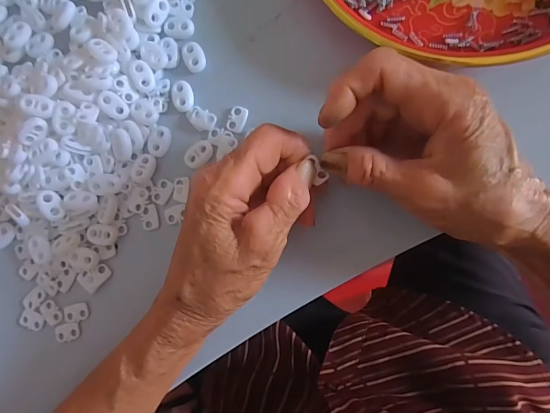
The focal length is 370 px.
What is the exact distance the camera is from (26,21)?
10.72 inches

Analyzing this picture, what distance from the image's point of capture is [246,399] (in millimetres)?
389

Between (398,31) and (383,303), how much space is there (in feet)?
1.006

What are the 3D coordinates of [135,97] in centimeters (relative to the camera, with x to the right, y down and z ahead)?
(-9.9, -7.8, 26.7)

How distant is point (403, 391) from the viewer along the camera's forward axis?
1.200 feet

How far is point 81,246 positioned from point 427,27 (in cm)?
28.2

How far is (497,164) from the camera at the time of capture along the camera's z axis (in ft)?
0.575

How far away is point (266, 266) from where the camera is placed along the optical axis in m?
0.194

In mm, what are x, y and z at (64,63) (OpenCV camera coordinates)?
(-145, -98, 258)

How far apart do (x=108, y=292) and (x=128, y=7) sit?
204 millimetres

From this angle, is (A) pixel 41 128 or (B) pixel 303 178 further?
(A) pixel 41 128

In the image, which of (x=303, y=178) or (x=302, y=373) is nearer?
(x=303, y=178)

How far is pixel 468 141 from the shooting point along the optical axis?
6.91 inches

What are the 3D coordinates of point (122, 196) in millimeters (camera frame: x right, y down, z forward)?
(-111, -7, 272)

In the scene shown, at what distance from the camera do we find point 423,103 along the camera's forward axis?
0.178 meters

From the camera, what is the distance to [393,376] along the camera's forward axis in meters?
0.371

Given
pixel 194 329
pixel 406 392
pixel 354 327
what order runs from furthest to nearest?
1. pixel 354 327
2. pixel 406 392
3. pixel 194 329

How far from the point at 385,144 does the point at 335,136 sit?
0.037m

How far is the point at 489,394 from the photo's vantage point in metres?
0.339

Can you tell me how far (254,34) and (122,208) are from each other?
15.6cm

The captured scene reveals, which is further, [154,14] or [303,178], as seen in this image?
[154,14]

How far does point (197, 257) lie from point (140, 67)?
0.152 m

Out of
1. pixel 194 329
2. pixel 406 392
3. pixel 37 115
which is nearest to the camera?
pixel 194 329
